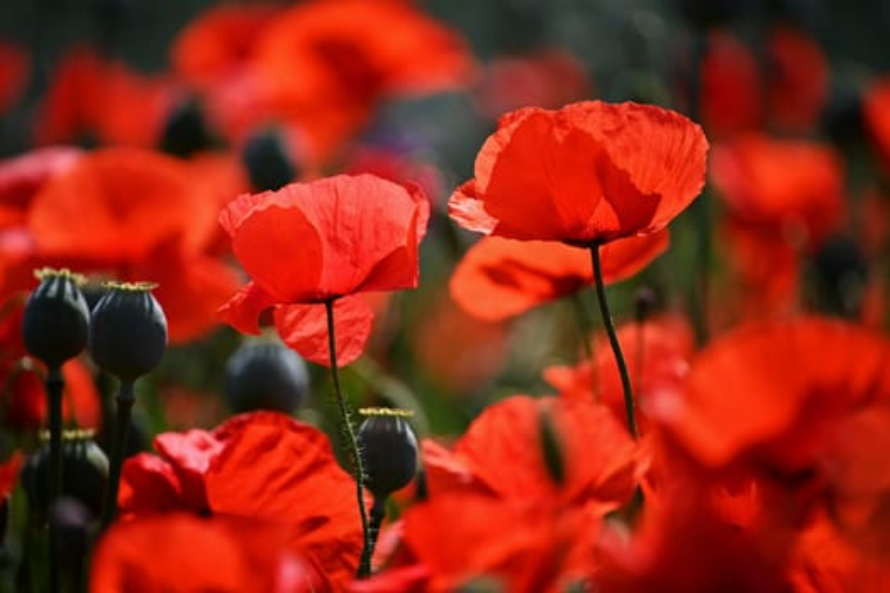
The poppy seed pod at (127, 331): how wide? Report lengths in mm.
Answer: about 24 millimeters
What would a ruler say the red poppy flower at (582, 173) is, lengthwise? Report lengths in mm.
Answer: about 79 millimeters
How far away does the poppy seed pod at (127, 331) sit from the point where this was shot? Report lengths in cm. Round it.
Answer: about 76 centimeters
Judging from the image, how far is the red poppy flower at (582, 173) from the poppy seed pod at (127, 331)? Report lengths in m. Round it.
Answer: about 0.15 meters
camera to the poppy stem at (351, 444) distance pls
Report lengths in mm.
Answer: about 767 millimeters
